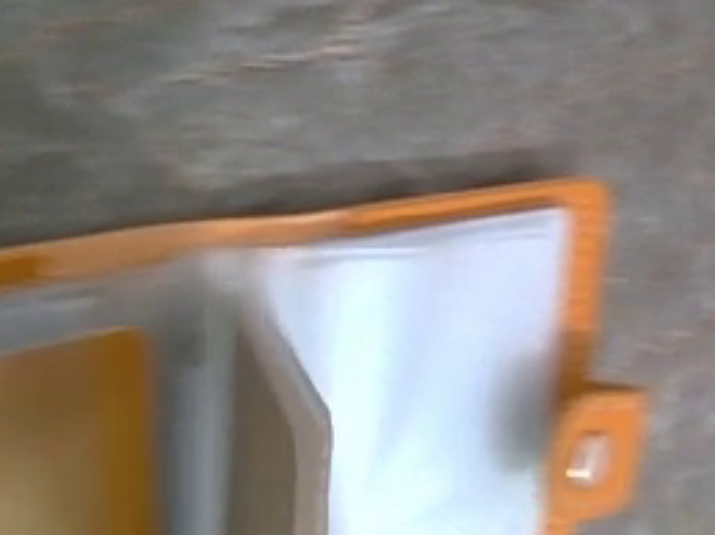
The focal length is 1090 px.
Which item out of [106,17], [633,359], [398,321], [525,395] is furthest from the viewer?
[633,359]

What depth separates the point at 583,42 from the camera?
185 mm

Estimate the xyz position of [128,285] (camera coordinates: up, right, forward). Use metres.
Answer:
(-0.002, -0.025, 0.125)

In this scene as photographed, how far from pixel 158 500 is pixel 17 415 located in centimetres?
2.2

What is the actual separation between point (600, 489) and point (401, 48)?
85mm

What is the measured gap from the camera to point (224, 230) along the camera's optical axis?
138mm

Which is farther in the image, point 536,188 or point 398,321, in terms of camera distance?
point 536,188

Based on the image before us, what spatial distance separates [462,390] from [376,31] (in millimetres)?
55

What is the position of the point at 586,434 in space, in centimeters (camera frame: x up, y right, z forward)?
(-2.8, 3.8, 17.5)

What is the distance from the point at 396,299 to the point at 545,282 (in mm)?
35

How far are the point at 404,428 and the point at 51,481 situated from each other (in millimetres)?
54

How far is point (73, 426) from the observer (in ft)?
0.403

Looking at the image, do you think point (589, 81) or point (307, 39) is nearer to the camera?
point (307, 39)

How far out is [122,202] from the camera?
133mm

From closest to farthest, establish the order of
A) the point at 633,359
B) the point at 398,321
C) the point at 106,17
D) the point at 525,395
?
the point at 106,17 → the point at 398,321 → the point at 525,395 → the point at 633,359

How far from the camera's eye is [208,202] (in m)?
0.141

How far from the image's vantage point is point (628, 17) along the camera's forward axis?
0.633ft

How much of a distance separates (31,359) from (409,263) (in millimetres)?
54

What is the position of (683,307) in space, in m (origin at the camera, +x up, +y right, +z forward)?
(-0.009, 0.070, 0.228)

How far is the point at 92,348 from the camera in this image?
12.3 centimetres

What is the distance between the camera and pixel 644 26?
0.197m

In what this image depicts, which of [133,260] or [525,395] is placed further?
[525,395]

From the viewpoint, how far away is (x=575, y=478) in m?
0.181
